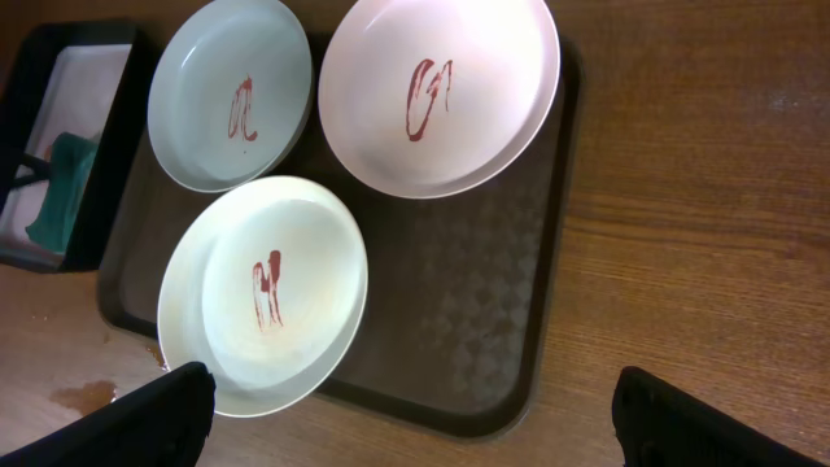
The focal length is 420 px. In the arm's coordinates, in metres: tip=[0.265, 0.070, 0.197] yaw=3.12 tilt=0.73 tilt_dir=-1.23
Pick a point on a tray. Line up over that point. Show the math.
Tray: pixel (480, 326)
Going straight down, the gripper lands at: (504, 354)
Offset right in the image ≈ -0.015 m
Offset up in the image ≈ 0.019 m
Image right, in the arm's axes = (cos(yaw), sin(yaw)) = (cos(3.12), sin(3.12)) = (-1.000, 0.022)
Image up, in the arm's axes = (-sin(yaw), cos(yaw)) = (-0.022, -1.000)
Move = offset right × image right + offset up × image up = -0.015 × (-1.000, 0.022) + 0.019 × (-0.022, -1.000) = (0.015, -0.019) m
Goal = tip + move = (0.265, 0.070) + (0.015, -0.019) = (0.280, 0.051) m
Distance to move = √(0.015² + (-0.019)²) = 0.024 m
Lined up already (within 0.02 m)? 0.024 ≥ 0.02, so no
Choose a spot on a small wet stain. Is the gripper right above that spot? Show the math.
Small wet stain: pixel (91, 391)
Going straight down, the gripper lands at: (504, 354)
Offset right in the image ≈ -0.384 m
Offset up in the image ≈ -0.042 m
Image right, in the arm's axes = (cos(yaw), sin(yaw)) = (cos(3.12), sin(3.12)) = (-1.000, 0.022)
Image up, in the arm's axes = (-sin(yaw), cos(yaw)) = (-0.022, -1.000)
Move = offset right × image right + offset up × image up = -0.384 × (-1.000, 0.022) + (-0.042) × (-0.022, -1.000) = (0.385, 0.034) m
Goal = tip + move = (0.265, 0.070) + (0.385, 0.034) = (0.650, 0.104) m
Distance to move = √(0.385² + 0.034²) = 0.386 m
Lined up (within 0.02 m)? 0.386 ≥ 0.02, so no
